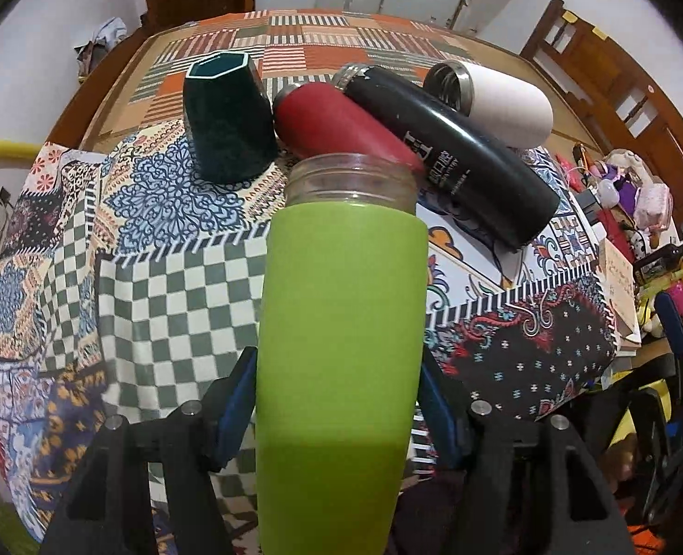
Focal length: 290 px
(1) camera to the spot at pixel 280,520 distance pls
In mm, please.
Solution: Approx. 73 millimetres.
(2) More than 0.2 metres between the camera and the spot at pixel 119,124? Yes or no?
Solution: Yes.
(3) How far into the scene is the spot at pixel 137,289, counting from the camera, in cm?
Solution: Approx. 15.9 centimetres.
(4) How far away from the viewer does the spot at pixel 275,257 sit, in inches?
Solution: Approx. 3.8 inches.
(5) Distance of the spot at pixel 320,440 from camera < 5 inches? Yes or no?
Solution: Yes.
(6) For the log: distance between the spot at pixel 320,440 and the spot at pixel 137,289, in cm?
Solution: Approx. 16.3 centimetres.
